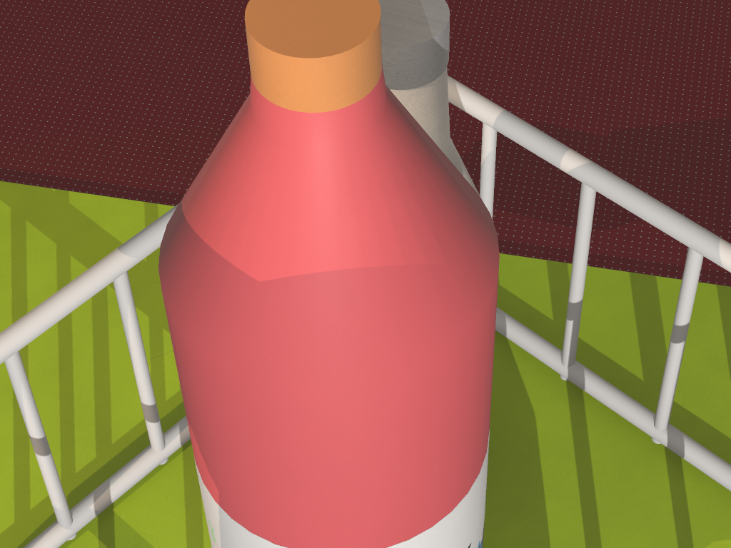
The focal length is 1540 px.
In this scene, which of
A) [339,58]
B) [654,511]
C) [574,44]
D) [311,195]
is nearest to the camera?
[339,58]

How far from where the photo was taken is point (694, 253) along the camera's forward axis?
547mm

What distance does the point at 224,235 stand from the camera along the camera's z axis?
366 mm

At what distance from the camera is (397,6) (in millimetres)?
464

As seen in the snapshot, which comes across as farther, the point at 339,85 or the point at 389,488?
the point at 389,488

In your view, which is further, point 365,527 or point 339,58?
point 365,527

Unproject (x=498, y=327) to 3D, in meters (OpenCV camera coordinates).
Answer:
(0.058, 0.023, 0.669)

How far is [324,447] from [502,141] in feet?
4.463

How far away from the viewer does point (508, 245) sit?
1623mm

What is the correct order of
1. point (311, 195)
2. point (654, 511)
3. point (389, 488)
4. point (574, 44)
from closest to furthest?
point (311, 195), point (389, 488), point (654, 511), point (574, 44)

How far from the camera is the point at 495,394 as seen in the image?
654 millimetres

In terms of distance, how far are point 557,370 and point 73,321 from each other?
21.5cm

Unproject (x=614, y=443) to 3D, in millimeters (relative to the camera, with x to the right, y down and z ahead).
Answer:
(103, 70, 636)

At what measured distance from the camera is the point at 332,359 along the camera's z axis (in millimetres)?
367

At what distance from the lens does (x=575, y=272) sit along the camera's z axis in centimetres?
60.6

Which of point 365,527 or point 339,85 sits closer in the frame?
point 339,85

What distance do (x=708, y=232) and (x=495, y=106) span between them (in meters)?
0.098

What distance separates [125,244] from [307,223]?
0.667 feet

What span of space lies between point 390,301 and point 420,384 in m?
0.026

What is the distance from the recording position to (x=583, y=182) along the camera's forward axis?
56.6 cm

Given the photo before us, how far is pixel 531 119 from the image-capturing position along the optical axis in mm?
1747

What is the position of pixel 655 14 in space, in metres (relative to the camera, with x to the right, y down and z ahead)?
(0.350, -0.313, 1.861)

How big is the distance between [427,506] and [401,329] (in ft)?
0.247
